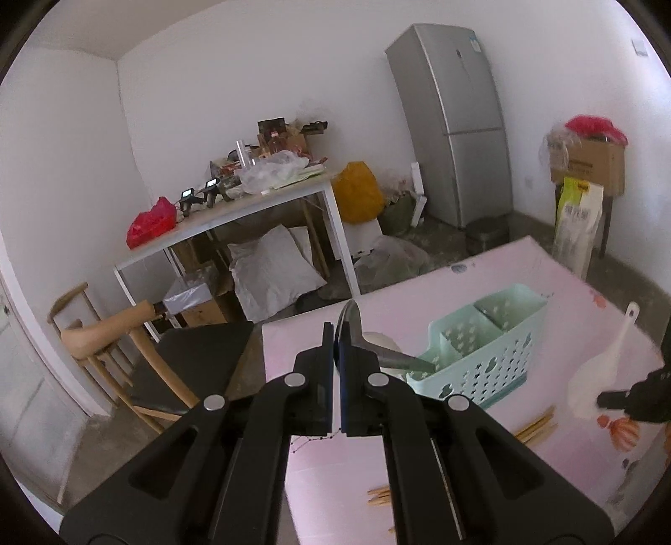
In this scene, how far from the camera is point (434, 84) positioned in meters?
1.317

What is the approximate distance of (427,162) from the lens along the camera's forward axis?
6.183ft

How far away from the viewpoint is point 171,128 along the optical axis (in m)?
1.675

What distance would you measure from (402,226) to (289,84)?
1.500 meters

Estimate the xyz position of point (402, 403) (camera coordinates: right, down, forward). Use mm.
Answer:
(19, 40, 67)

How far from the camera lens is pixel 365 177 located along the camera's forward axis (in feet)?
5.895

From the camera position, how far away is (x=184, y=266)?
1.625 metres

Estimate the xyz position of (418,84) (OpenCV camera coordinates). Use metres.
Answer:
(0.599, -1.347, 1.481)

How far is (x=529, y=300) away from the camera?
0.235 m

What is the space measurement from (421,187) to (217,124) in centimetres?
178.6

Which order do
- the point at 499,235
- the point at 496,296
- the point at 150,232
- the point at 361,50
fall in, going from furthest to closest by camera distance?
1. the point at 361,50
2. the point at 499,235
3. the point at 150,232
4. the point at 496,296

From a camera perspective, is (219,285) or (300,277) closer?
(219,285)

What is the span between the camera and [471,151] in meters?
1.526

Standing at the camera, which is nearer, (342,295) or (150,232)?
(150,232)

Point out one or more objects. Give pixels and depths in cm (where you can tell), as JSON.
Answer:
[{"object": "perforated matt plastic basket", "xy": [487, 356], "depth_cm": 21.0}, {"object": "glossy metal spoon", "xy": [369, 344]}]

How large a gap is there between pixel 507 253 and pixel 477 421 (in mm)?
662

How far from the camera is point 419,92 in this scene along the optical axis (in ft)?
4.990

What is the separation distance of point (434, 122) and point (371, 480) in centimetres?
195.6
